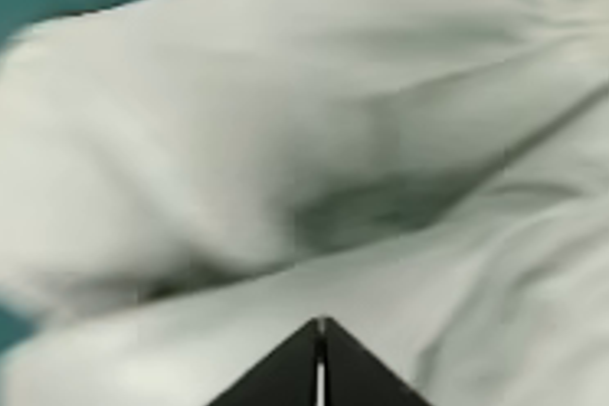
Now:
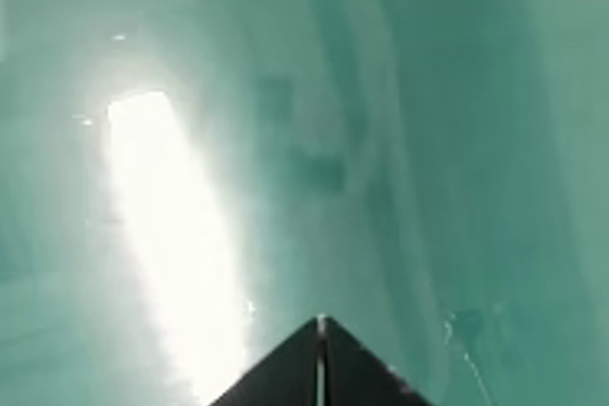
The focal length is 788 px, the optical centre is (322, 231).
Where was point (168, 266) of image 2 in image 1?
out of view
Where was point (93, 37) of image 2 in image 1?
out of view
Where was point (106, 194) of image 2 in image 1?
out of view
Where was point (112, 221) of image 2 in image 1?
out of view
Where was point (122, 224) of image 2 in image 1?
out of view
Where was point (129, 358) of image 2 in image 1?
out of view
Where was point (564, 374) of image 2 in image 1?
out of view
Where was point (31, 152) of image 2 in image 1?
out of view
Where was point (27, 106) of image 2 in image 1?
out of view
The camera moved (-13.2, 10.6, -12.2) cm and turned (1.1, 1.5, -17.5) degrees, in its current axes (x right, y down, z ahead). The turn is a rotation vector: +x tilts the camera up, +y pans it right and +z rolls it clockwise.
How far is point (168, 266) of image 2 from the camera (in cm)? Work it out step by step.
In image 1: out of view, so can't triangulate
Depth by eye: about 45.4 cm
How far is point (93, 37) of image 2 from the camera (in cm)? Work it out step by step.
In image 1: out of view, so can't triangulate
Depth by eye: about 44.2 cm
